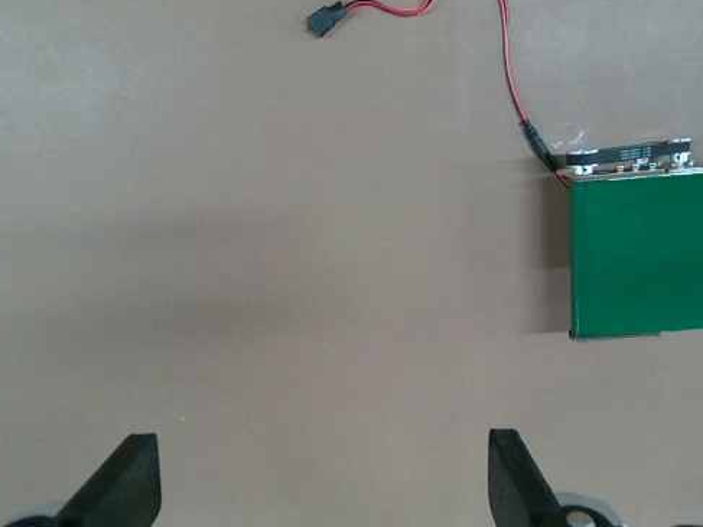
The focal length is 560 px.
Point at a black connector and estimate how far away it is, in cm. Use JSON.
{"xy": [326, 16], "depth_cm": 52.6}
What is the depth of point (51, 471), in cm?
65.5
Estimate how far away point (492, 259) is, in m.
0.58
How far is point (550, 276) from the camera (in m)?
0.59
